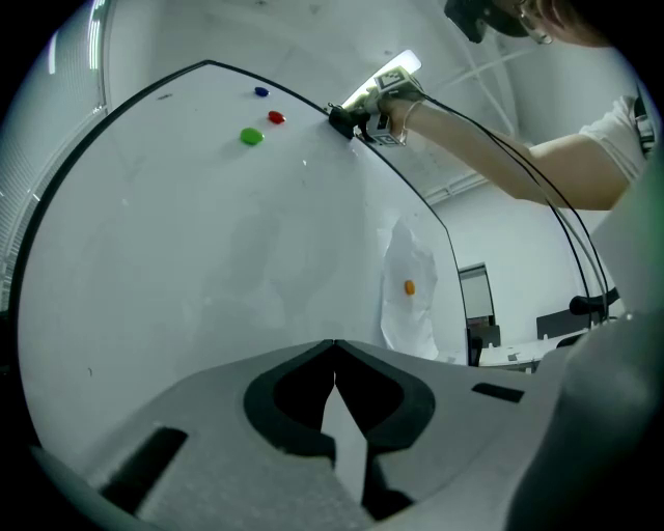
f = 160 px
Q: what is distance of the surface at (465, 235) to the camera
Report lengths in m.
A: About 1.776 m from the camera.
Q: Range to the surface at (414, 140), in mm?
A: It's roughly 1795 mm from the lens.
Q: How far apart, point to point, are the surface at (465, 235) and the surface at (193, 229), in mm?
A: It comes to 2619 mm.
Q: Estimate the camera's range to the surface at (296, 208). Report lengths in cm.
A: Around 17.4 cm.
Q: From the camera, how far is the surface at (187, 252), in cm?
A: Somewhere near 9.8 cm.
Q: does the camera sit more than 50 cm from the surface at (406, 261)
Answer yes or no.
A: No
